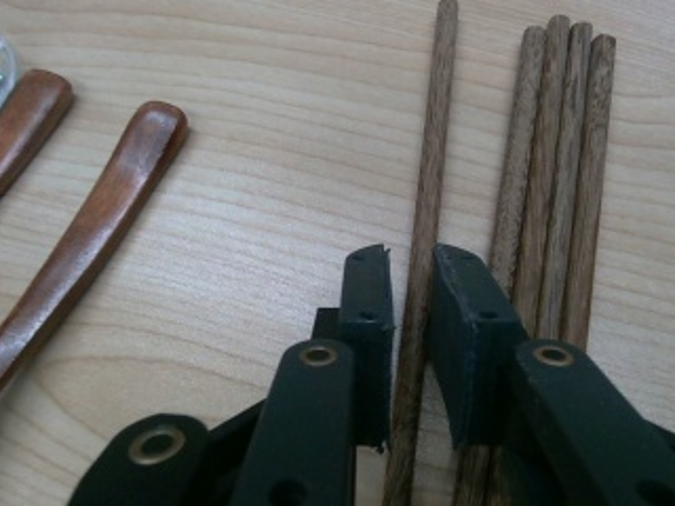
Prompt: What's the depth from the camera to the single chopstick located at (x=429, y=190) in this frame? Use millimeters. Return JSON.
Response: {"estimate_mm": 126}

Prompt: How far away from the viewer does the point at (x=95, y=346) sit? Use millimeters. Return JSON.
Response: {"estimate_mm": 119}

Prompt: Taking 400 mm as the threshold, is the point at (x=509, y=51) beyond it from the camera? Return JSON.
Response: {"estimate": false}

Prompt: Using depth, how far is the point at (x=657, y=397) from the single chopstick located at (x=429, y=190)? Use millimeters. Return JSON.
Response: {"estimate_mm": 76}

